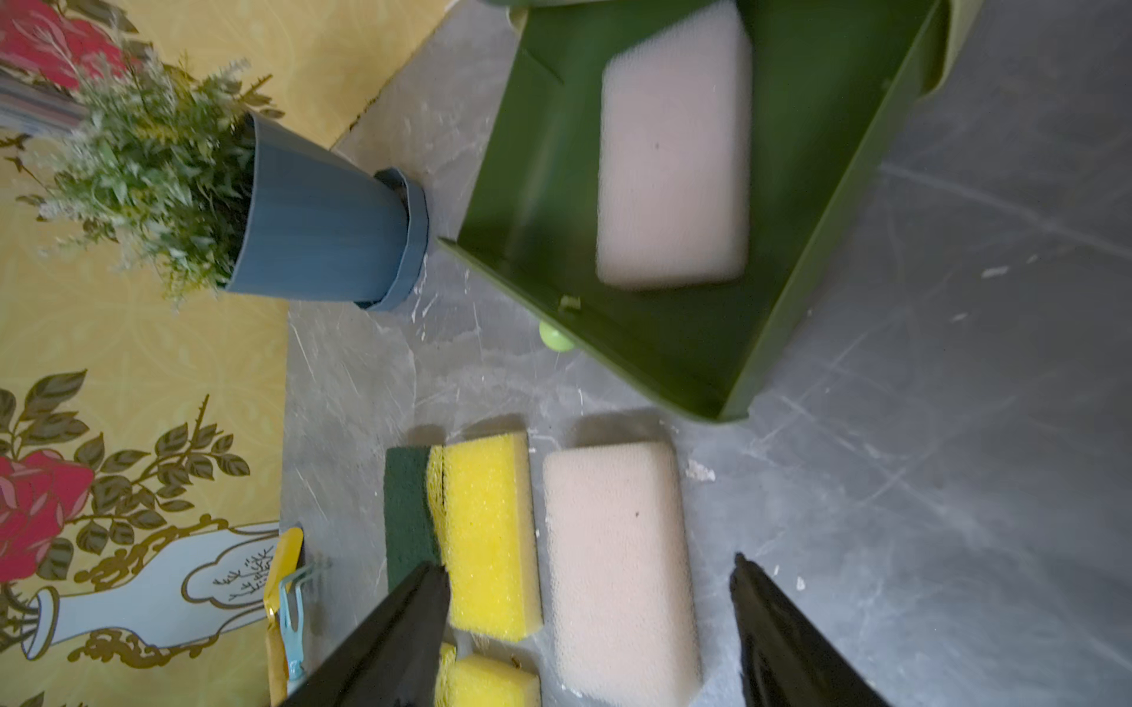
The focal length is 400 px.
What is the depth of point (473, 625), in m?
0.263
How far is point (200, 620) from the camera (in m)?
0.517
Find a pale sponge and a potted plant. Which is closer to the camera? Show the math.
Pale sponge: pixel (622, 620), depth ≈ 19.5 cm
Potted plant: pixel (221, 200), depth ≈ 29.3 cm
Comparison: 19.5 < 29.3
Closer to the camera: pale sponge
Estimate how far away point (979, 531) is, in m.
0.136
